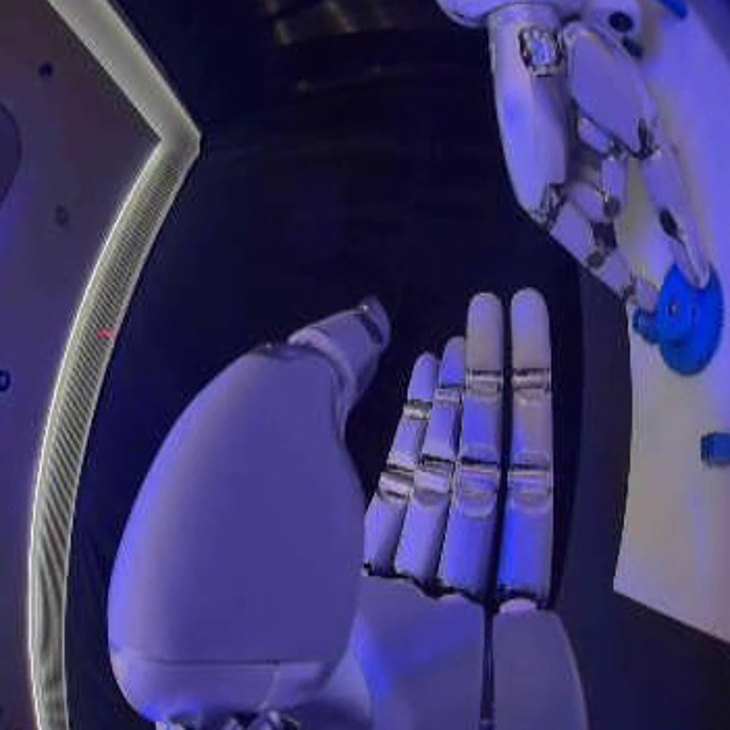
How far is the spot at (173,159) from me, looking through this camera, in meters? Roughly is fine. 1.07 meters
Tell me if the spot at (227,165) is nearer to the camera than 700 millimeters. no
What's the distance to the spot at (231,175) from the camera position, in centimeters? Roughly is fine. 94 centimeters
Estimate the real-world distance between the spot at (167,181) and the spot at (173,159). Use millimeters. 125 millimeters
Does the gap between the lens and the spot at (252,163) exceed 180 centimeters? no
